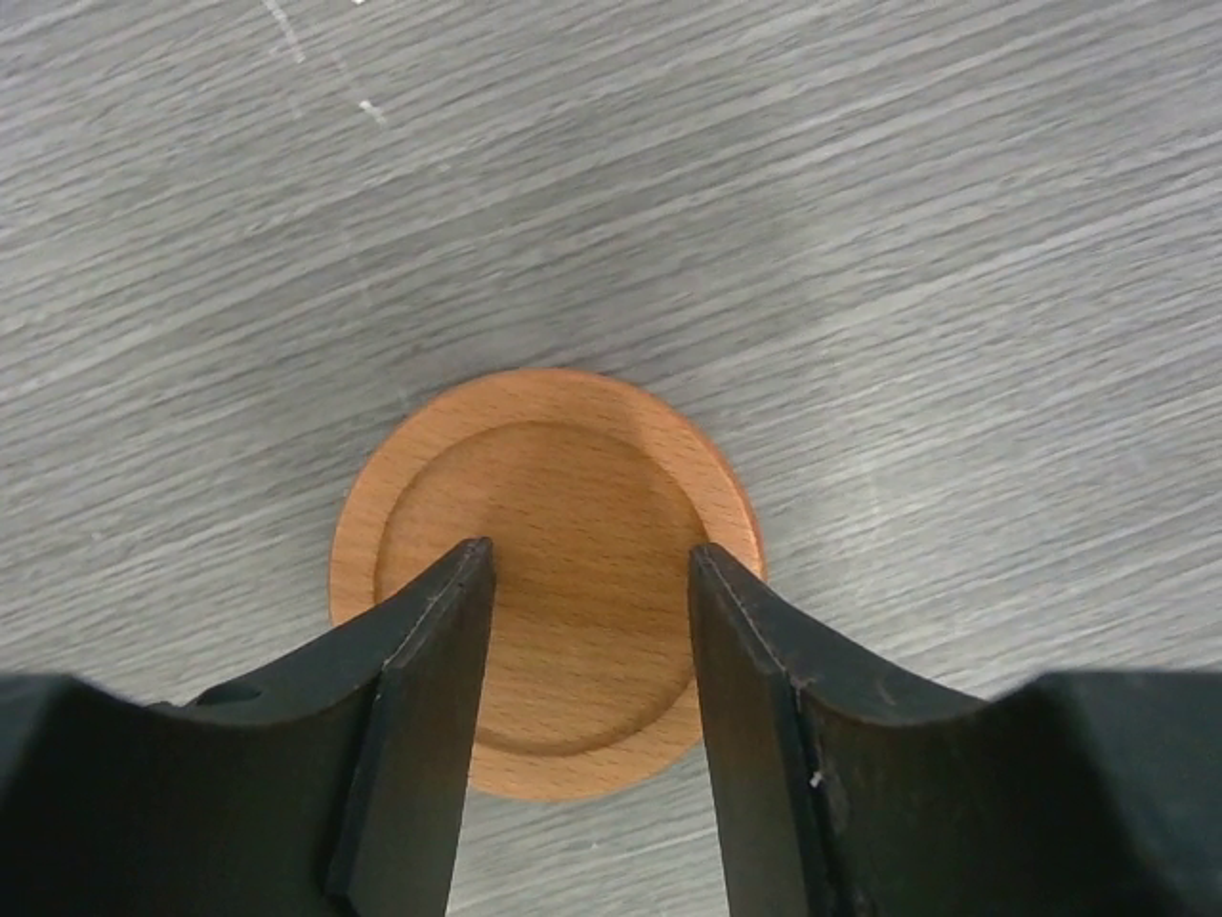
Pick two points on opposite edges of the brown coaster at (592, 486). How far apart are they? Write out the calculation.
Actual span ≈ 8.6 cm
Edges: (420, 411), (698, 739)
Span in the image = √((698 - 420)² + (739 - 411)²) = 430 px
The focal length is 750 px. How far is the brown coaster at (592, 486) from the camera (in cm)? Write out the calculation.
Distance = focal length × actual span / span in the image = 750 × 8.6 / 430 = 15.0 cm
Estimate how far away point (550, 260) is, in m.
0.153
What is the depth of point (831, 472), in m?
0.156
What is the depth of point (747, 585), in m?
0.115
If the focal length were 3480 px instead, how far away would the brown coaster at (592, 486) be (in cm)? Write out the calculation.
Distance = focal length × actual span / span in the image = 3480 × 8.6 / 430 = 69.6 cm
